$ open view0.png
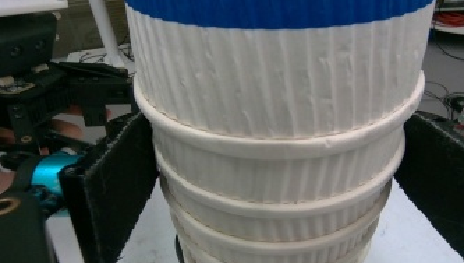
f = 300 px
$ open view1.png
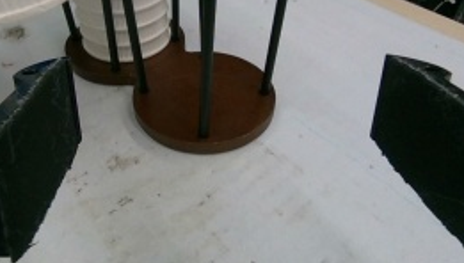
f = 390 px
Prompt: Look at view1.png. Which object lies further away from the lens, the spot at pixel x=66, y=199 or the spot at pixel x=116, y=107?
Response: the spot at pixel x=116, y=107

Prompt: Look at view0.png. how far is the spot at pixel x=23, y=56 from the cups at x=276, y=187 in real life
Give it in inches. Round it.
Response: 9 in

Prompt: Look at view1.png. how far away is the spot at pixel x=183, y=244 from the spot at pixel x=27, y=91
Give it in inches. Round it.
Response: 6 in

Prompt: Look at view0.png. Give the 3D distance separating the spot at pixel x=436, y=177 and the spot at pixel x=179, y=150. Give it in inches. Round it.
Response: 3 in

